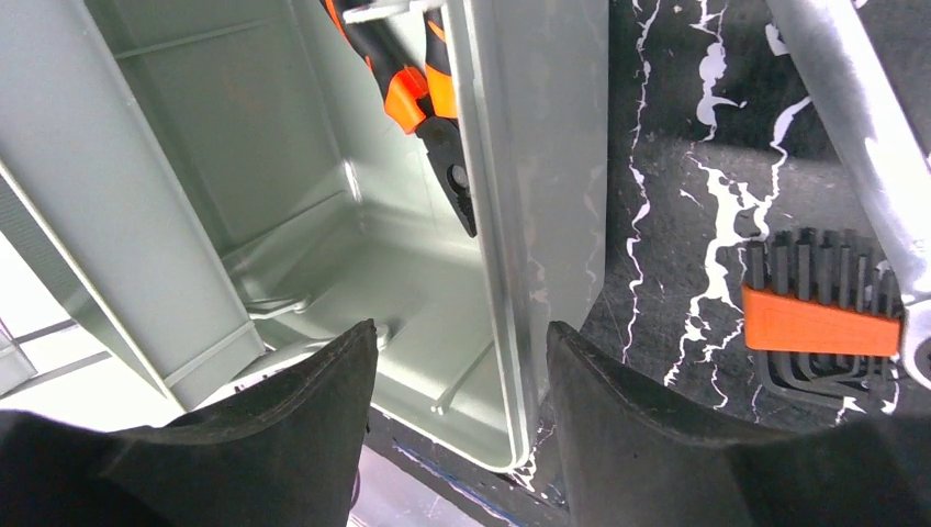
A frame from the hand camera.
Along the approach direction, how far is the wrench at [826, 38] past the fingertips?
The wrench at [826, 38]: 6.2 cm.
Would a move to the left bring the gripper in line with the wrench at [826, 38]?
No.
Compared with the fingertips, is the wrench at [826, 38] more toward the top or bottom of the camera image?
The wrench at [826, 38] is nearer the top of the camera image than the fingertips.
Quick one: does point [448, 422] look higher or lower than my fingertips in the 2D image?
Point [448, 422] is lower in the 2D image.
